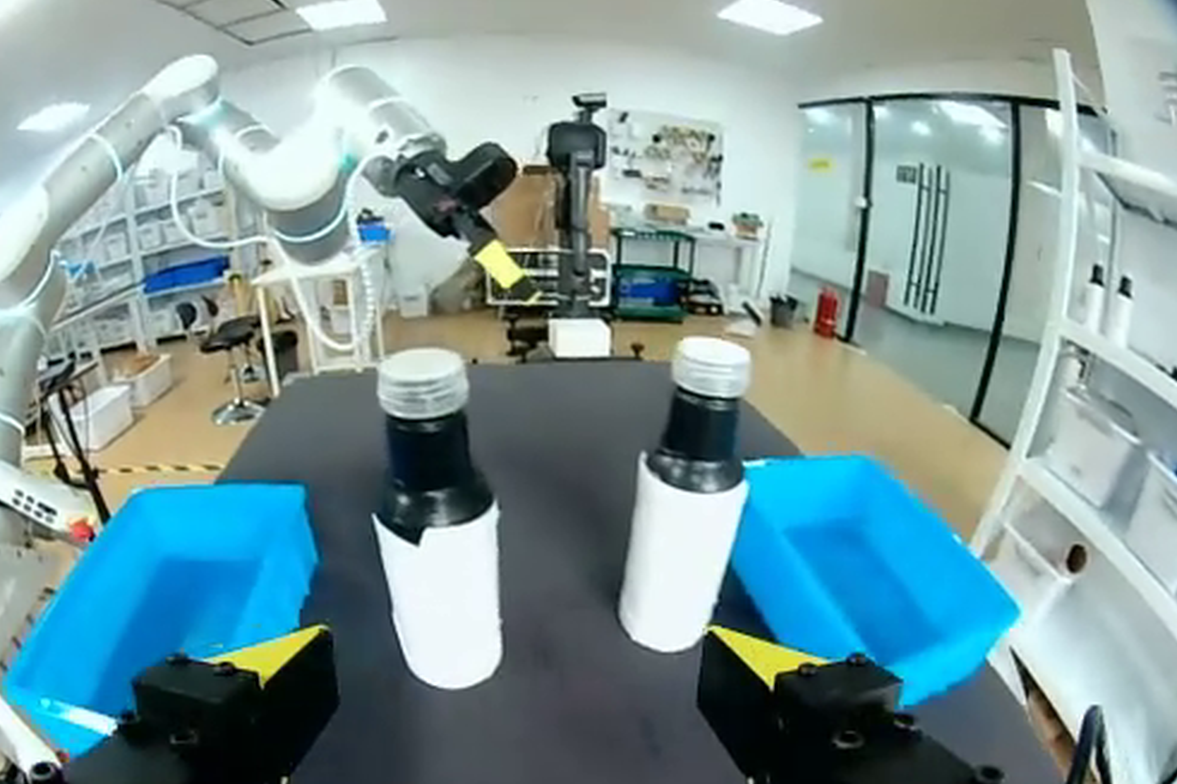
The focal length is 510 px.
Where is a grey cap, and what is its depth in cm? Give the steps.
Location: (420, 384)
Edges: (379, 383), (466, 383)
Span in pixels = 466 - 379 = 87 px
Physical span: about 3.6 cm
Distance = focal length * physical span / span in pixels = 510 * 3.6 / 87 = 21.1 cm
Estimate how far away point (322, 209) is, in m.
0.487
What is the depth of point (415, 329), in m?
3.563
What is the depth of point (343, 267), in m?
2.018
